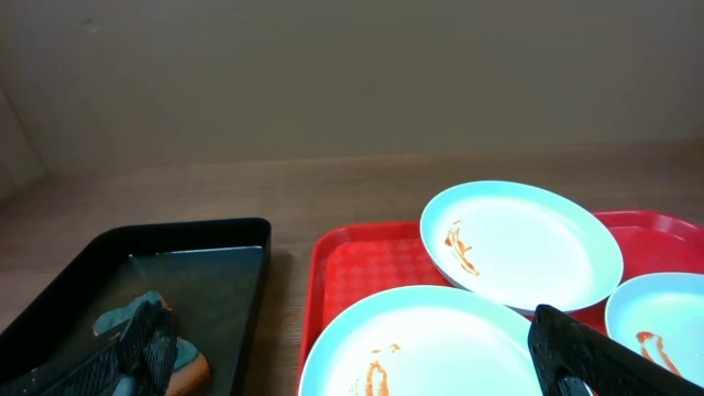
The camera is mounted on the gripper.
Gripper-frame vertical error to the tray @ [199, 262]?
It's 155 millimetres down.

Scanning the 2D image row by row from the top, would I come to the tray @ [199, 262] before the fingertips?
Yes.

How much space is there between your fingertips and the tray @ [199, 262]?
Estimated at 329 millimetres.

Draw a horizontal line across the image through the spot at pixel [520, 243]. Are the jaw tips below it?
Yes.

